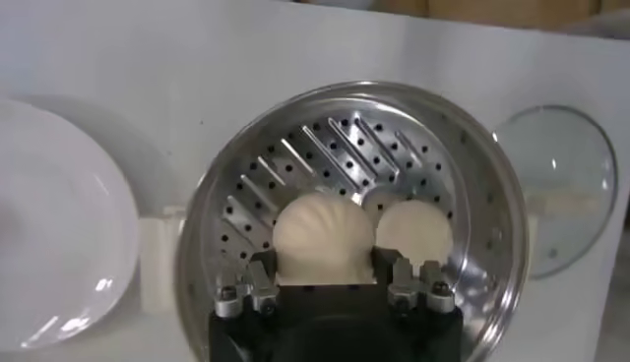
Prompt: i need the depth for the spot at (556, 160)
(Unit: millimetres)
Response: 541 mm

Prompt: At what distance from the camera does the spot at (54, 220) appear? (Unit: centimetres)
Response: 41.7 cm

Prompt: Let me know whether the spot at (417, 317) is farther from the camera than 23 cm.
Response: no

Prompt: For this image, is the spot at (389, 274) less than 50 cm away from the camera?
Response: yes

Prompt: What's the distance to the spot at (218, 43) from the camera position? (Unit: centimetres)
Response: 42.6 cm

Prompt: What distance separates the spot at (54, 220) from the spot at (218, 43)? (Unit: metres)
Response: 0.311 m

